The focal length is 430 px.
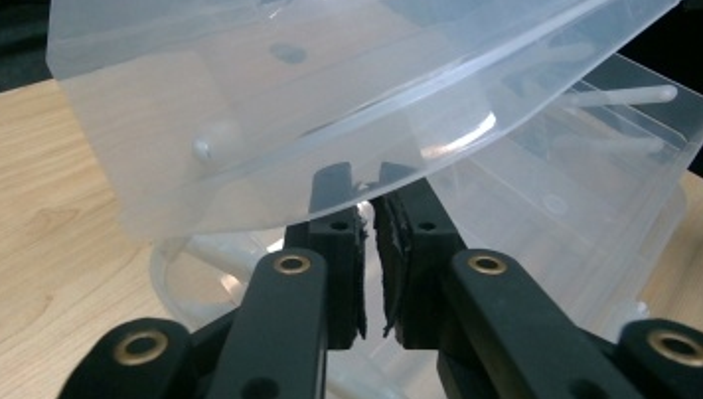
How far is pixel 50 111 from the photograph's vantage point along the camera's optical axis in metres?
0.39

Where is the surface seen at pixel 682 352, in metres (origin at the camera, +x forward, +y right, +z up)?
(0.062, 0.047, -0.022)

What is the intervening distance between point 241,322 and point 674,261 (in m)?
0.47

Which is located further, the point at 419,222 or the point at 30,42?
the point at 30,42

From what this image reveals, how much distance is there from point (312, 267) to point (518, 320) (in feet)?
0.11

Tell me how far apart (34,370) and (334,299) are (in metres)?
0.26

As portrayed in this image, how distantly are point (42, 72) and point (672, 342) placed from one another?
1796 mm

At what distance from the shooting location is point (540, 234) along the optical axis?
1.267ft

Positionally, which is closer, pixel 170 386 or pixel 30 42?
pixel 170 386

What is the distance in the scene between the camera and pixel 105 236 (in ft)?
1.04

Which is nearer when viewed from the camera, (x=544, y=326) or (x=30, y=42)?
(x=544, y=326)

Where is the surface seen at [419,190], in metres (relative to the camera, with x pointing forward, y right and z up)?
(0.100, 0.016, 0.002)

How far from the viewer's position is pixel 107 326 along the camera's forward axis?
10.71 inches

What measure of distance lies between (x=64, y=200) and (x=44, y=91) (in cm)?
15.3

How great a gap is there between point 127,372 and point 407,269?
0.05m

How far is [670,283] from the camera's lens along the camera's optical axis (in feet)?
1.26

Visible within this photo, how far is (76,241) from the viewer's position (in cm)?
30.9

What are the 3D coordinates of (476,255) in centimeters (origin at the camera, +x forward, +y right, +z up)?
(7.9, 2.3, -1.0)

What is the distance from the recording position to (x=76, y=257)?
11.84 inches

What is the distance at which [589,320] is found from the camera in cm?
33.9

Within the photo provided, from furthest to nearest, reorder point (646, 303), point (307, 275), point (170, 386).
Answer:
point (646, 303), point (307, 275), point (170, 386)

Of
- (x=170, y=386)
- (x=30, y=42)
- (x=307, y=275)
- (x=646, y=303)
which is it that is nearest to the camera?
(x=170, y=386)

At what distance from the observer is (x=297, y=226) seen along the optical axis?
0.10 m
